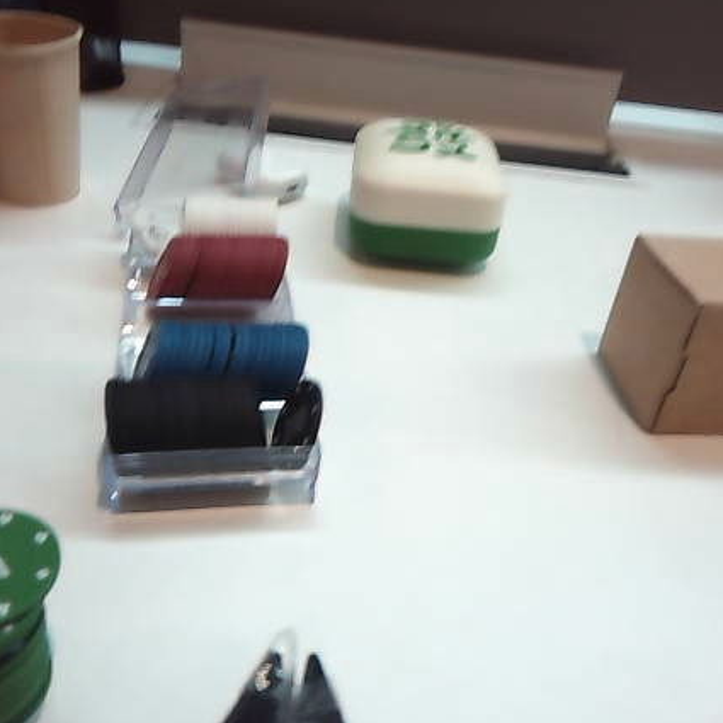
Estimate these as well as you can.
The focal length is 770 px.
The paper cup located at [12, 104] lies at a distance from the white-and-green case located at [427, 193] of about 23 centimetres.
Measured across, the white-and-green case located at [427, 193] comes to 8 centimetres.
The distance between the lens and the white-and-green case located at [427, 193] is 41 centimetres.
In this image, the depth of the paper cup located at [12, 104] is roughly 42 centimetres.
